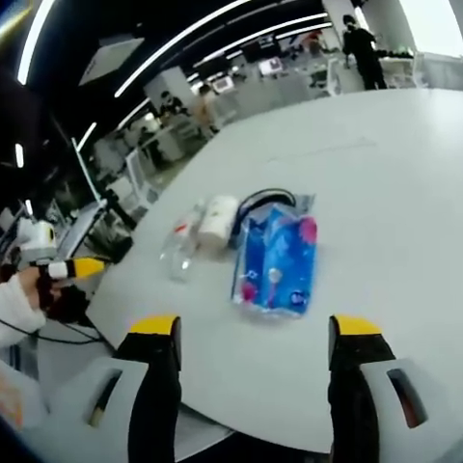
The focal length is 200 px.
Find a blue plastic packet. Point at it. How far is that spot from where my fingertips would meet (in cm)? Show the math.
Where the fingertips would meet: at (267, 308), depth ≈ 12.8 cm
Blue plastic packet: at (274, 267), depth ≈ 25.2 cm
Ahead = object depth - fingertip depth = 25.2 - 12.8 = 12.4 cm
Right of the fingertips ≈ 1.9 cm
Down from the fingertips ≈ -0.2 cm
Distance = √(ahead² + right² + down²) = √(12.4² + 1.9² + (-0.2)²) = 12.5 cm
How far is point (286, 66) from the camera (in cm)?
268.4
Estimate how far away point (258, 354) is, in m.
0.21
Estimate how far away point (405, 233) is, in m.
0.23
